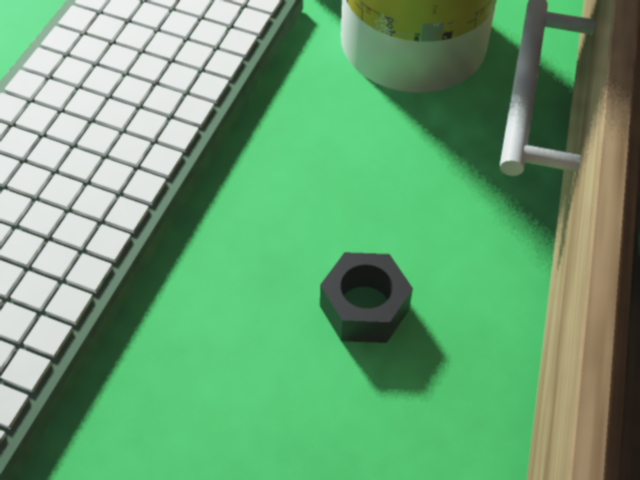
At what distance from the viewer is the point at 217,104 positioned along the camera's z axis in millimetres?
546

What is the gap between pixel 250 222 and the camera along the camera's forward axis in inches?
20.40

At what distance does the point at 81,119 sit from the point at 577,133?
0.260 meters

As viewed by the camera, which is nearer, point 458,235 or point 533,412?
point 533,412

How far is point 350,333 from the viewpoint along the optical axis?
471 millimetres

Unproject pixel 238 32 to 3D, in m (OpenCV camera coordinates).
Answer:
(-0.047, -0.120, 0.575)

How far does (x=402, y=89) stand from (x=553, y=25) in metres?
0.098

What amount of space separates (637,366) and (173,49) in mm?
305

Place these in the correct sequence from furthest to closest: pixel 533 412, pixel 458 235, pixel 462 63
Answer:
1. pixel 462 63
2. pixel 458 235
3. pixel 533 412

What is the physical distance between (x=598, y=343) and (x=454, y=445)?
0.120 metres

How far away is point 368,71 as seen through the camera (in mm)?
573

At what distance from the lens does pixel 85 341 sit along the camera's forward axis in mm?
462

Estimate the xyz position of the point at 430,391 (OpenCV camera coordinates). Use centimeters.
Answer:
(5.2, 7.1, 46.4)

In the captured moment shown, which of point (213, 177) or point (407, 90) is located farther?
point (407, 90)

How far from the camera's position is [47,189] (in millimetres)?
508

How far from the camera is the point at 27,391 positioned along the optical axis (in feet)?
1.464

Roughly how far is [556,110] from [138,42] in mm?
243

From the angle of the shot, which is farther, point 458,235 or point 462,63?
point 462,63

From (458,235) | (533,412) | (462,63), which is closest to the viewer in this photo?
(533,412)

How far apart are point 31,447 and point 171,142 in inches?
6.89

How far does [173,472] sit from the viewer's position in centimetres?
44.0

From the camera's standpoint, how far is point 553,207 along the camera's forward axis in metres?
0.526

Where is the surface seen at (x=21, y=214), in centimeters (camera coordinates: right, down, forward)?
(-15.1, -1.3, 50.0)
